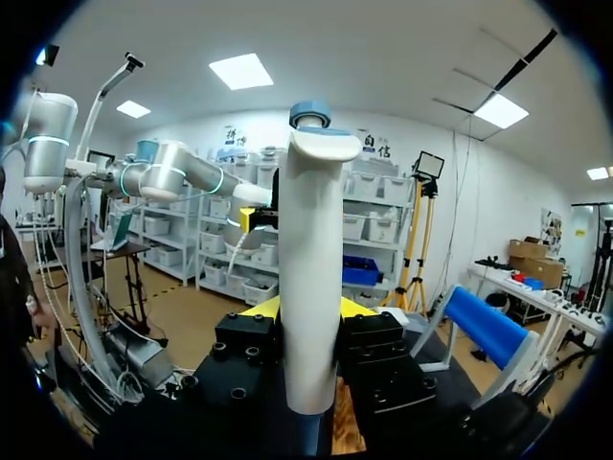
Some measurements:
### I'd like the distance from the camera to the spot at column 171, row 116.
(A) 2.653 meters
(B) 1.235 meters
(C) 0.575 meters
A

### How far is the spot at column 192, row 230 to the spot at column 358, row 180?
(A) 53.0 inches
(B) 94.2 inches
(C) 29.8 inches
B

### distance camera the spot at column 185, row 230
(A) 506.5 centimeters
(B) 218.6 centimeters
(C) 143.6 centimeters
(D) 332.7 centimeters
B

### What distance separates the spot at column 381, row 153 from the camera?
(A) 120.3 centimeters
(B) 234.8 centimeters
B

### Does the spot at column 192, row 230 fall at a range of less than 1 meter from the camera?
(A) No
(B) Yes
A

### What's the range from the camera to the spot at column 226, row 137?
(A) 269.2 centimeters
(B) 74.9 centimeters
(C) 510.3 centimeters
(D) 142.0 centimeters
A

